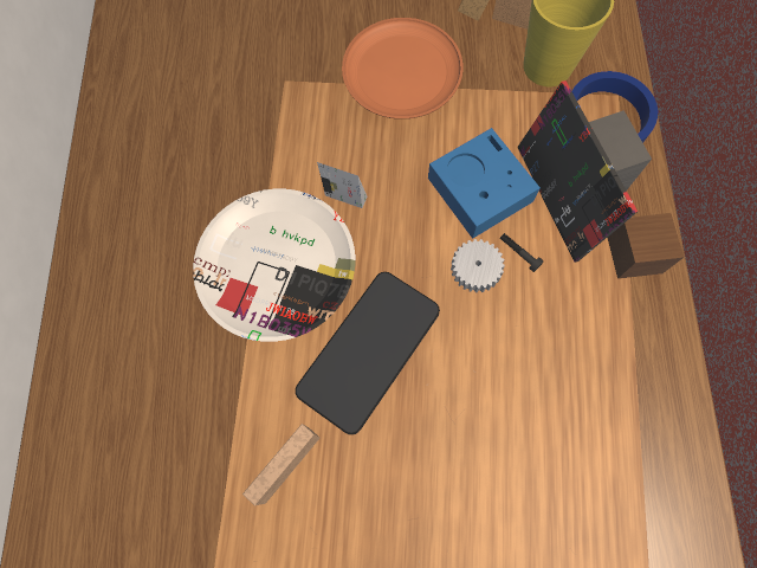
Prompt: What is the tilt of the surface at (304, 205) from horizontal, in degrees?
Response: 33

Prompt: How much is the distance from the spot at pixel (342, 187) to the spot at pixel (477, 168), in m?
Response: 0.139

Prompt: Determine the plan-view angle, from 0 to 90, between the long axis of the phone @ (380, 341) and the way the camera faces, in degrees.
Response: 39

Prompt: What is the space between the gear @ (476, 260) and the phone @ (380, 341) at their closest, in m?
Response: 0.030

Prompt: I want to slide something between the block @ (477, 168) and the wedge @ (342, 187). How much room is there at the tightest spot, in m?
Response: 0.068

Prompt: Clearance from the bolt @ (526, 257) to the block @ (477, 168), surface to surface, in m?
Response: 0.015

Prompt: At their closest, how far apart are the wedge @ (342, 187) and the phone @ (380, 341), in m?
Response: 0.076

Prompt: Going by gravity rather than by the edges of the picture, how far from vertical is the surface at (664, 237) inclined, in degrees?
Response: 90

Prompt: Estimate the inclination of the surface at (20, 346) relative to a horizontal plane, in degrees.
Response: 90

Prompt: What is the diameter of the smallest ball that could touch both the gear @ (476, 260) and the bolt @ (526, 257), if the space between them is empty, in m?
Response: 0.012

